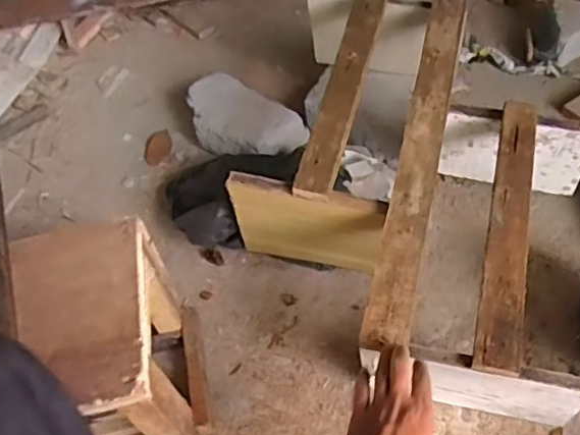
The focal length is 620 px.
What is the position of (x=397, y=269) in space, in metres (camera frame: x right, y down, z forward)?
(0.121, 0.059, 0.688)

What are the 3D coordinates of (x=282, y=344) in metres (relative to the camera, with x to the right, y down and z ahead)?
(-0.008, 0.173, 0.847)

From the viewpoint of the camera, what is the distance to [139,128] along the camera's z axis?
45.18 inches

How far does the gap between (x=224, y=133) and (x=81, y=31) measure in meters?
0.498

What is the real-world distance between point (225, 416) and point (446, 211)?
440 mm

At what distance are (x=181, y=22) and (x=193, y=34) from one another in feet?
0.139

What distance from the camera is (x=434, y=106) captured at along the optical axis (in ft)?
2.612

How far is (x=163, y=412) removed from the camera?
64.3cm

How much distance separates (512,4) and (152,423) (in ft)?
3.450

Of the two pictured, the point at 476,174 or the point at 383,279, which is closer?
the point at 383,279

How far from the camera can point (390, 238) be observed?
70.6 centimetres

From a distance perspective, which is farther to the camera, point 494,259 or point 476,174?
point 476,174

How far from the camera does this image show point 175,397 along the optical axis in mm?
704

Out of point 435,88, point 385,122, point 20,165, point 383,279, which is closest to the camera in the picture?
point 383,279

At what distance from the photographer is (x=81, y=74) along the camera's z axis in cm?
126.5

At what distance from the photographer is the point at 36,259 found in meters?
0.716

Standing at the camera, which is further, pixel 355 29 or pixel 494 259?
pixel 355 29

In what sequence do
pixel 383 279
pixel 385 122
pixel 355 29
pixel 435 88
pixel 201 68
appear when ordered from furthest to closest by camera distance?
pixel 201 68
pixel 385 122
pixel 355 29
pixel 435 88
pixel 383 279

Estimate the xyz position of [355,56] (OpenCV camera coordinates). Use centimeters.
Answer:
(9.2, -22.6, 85.8)

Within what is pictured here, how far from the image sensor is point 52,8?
53.33 inches

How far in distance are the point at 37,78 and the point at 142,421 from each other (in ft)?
2.807

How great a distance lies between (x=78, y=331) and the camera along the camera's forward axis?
0.646 metres

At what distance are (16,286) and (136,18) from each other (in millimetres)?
811
